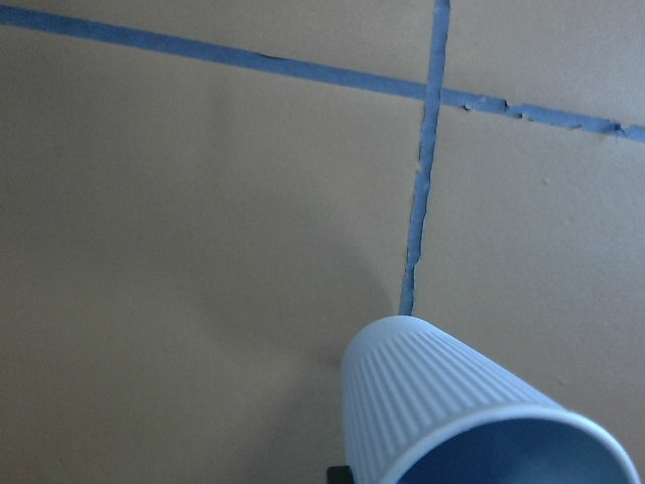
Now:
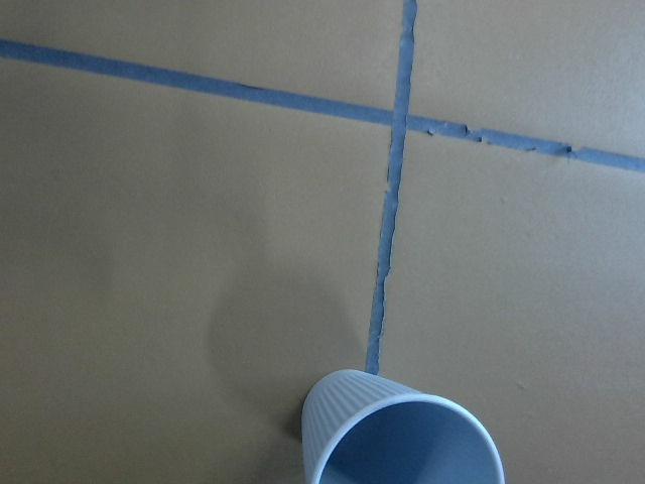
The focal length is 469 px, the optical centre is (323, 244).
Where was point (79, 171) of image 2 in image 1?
[88, 148]
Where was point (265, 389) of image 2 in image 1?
[286, 383]
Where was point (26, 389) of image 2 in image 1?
[34, 379]
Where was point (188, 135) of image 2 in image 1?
[205, 109]
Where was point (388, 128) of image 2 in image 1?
[420, 103]
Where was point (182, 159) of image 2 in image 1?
[199, 135]
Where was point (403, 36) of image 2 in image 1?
[438, 3]
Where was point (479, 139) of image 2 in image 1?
[519, 115]
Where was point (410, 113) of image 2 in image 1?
[445, 87]
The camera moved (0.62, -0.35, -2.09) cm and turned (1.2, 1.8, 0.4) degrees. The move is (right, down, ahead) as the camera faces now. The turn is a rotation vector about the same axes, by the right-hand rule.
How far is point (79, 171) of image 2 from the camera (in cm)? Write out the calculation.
Match in image 1: (88, 148)
Lens distortion: small
With the camera's turn undone = (88, 148) rotated by (-1.2, -1.8, -0.4) degrees = (70, 158)
Disparity in y = 158 − 171 = -13 px
Pixels from centre = 158 − 244 = -86 px
Depth = (focal length × move down − pixels from centre × move ahead) / disparity = (469 × (-0.35) − (-86) × (-2.09)) / (-13) = (-164.15 − 179.74) / (-13) = -343.89 / (-13) = 26.5 cm
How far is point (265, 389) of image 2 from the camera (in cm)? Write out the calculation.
Match in image 1: (286, 383)
Lens distortion: small
With the camera's turn undone = (286, 383) rotated by (-1.2, -1.8, -0.4) degrees = (272, 394)
Disparity in x = 272 − 265 = 7 px, too small to triangulate
Estimated depth ≈ 28.4 cm
